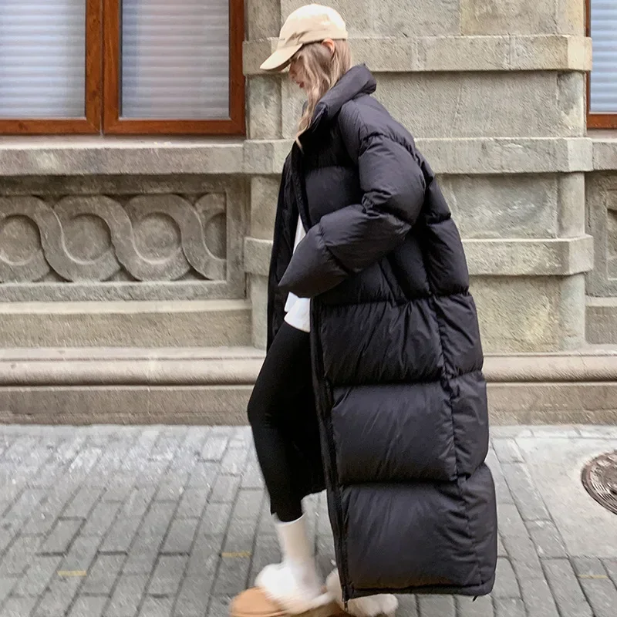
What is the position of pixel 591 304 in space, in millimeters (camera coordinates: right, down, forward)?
(1741, -26, 5668)

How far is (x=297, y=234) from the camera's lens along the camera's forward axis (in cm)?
320

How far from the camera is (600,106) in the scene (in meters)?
5.93

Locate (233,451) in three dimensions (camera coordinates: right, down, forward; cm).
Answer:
(-41, 78, 502)

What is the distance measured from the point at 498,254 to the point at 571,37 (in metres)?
1.30

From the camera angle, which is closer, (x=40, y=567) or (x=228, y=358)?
(x=40, y=567)

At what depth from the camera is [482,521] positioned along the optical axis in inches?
113

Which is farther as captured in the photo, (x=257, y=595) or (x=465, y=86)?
(x=465, y=86)

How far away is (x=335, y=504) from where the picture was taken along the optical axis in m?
2.89

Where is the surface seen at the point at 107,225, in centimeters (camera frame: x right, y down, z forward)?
(-126, -52, 579)

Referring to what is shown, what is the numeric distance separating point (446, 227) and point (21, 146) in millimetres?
3623

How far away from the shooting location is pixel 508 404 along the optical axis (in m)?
5.38

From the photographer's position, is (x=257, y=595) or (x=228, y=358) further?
(x=228, y=358)

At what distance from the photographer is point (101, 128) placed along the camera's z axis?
596cm

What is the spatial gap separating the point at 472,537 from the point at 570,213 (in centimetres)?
302

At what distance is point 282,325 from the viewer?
312 cm

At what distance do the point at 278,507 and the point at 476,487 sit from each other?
711 mm

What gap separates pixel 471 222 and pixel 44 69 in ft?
9.70

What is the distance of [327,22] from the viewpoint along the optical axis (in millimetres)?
2914

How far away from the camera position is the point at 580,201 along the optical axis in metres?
5.44

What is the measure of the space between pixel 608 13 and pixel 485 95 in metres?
1.28
